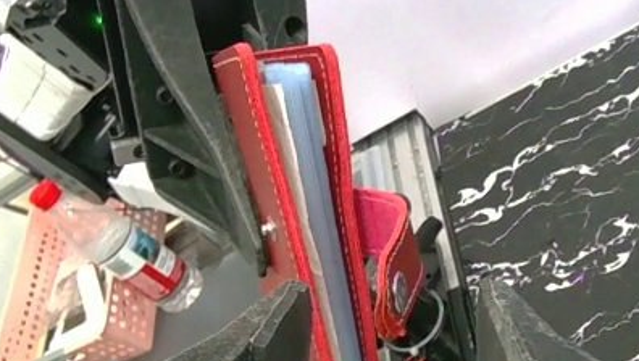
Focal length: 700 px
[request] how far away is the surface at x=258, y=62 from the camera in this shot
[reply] 19.0 cm
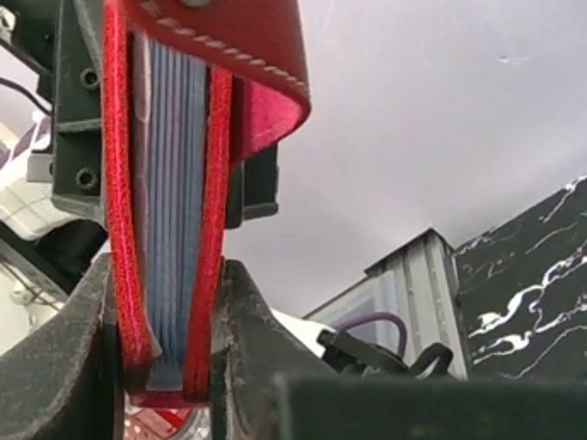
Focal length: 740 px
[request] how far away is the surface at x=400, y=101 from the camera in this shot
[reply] 76.5 cm
